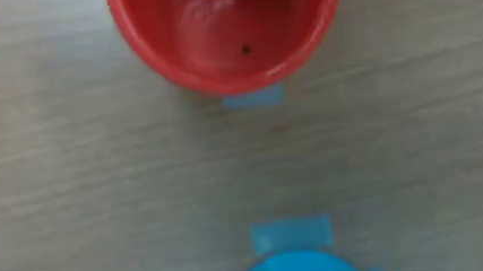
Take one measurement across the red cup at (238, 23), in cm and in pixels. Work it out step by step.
True size: about 8.6 cm
Endpoints: (117, 23), (330, 23)
Size in the image = 330 - 117 = 213 px
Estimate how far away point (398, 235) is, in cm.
38.1
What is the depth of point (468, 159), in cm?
37.1
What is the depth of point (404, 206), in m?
0.377
